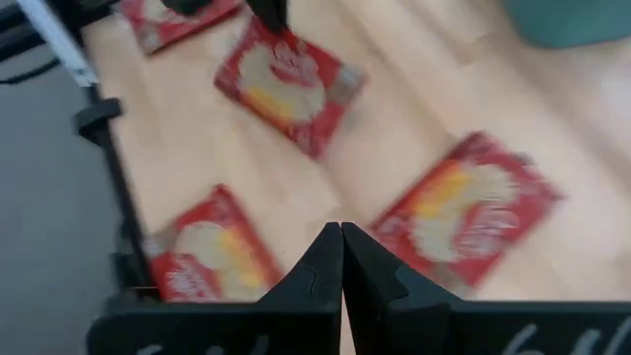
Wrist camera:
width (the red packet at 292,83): 9.5 centimeters.
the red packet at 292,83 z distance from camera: 34.2 centimeters.
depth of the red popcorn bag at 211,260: 30.2 centimeters.
